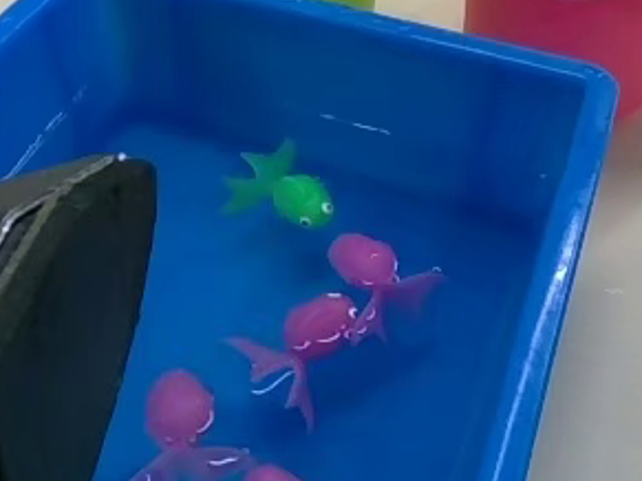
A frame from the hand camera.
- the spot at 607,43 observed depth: 0.327 meters.
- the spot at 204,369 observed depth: 0.278 meters.
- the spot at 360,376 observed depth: 0.275 meters.
